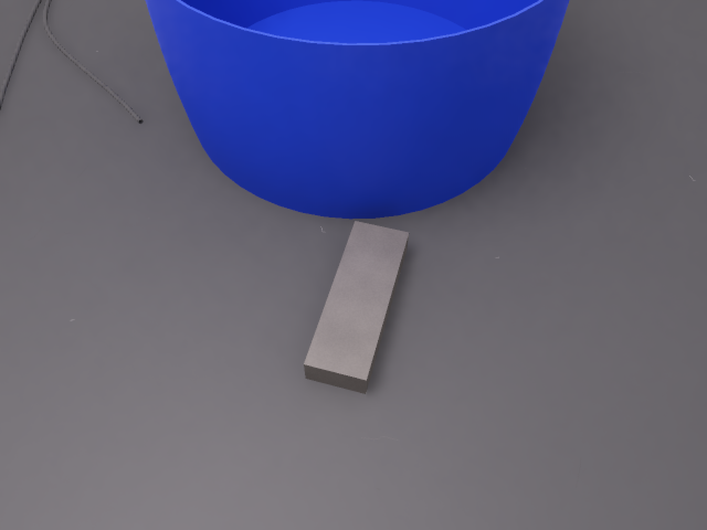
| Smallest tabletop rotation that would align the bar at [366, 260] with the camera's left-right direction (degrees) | 75 |
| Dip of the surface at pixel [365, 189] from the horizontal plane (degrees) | 83 |
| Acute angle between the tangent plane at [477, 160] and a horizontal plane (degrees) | 83 |
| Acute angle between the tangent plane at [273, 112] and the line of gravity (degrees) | 2 |
